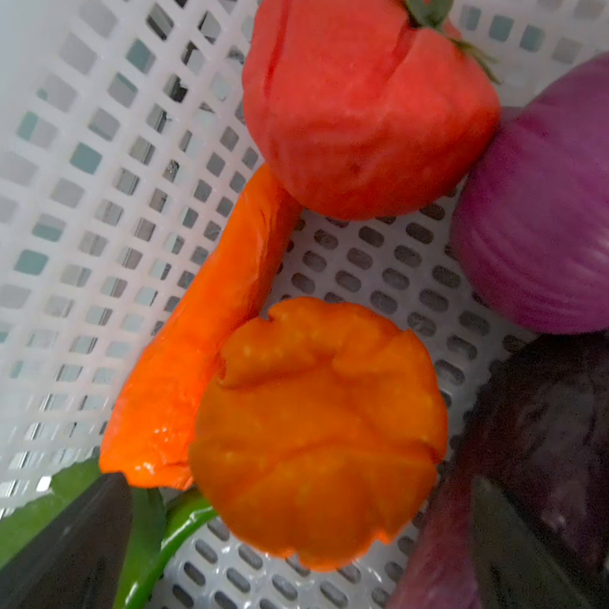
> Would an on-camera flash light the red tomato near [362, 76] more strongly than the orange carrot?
yes
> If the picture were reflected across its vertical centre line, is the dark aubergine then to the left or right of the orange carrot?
left
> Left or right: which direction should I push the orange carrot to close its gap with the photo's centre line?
right
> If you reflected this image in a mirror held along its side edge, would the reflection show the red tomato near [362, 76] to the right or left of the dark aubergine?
right
